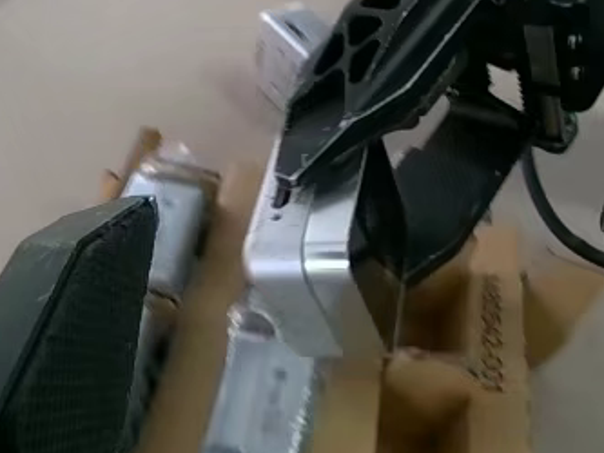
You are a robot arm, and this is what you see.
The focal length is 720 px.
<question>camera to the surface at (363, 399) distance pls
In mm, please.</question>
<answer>Maybe 196 mm.</answer>
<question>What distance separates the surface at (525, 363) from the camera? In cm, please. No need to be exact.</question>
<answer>21 cm, roughly.</answer>
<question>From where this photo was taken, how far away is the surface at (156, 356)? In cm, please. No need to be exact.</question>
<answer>19 cm, roughly.</answer>
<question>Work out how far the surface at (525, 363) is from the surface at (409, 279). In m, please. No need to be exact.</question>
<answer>Straight line: 0.06 m.</answer>
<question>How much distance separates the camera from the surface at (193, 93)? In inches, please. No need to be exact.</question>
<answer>12 in, roughly.</answer>
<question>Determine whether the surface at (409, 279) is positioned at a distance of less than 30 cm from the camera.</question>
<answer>yep</answer>
